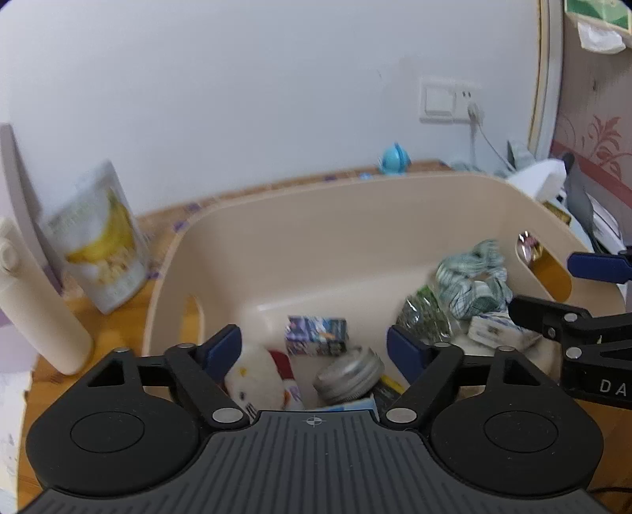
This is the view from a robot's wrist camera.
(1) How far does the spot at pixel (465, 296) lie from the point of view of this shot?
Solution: 22.6 cm
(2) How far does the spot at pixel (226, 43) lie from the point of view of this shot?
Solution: 35.2 cm
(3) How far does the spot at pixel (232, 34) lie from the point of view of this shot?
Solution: 34.5 cm
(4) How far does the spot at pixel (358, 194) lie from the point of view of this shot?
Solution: 24.3 cm
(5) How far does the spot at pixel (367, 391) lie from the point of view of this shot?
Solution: 18.4 cm
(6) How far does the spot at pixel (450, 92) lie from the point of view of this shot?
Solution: 48.7 cm
